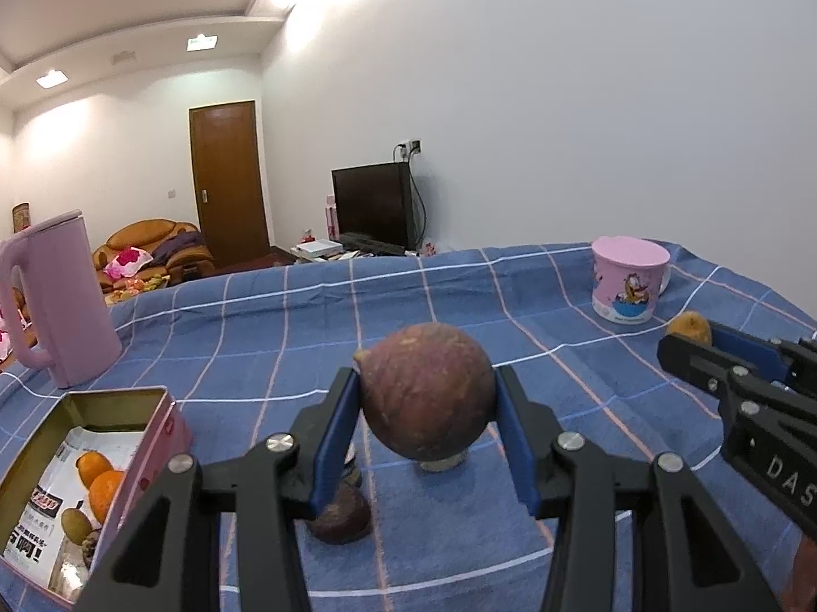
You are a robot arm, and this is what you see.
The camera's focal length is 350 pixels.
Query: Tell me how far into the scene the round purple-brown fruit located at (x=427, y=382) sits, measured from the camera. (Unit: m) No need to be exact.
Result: The round purple-brown fruit located at (x=427, y=382) appears at a camera distance of 0.10 m.
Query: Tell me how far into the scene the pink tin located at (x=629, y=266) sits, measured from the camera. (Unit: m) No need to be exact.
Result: The pink tin located at (x=629, y=266) appears at a camera distance of 0.34 m.
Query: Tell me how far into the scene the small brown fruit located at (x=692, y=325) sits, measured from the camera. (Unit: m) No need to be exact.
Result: The small brown fruit located at (x=692, y=325) appears at a camera distance of 0.12 m.
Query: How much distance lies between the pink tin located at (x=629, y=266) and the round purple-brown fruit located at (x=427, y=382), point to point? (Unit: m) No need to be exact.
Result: The segment joining the pink tin located at (x=629, y=266) and the round purple-brown fruit located at (x=427, y=382) has a length of 0.33 m.
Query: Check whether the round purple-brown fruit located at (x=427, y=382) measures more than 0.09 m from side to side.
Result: No
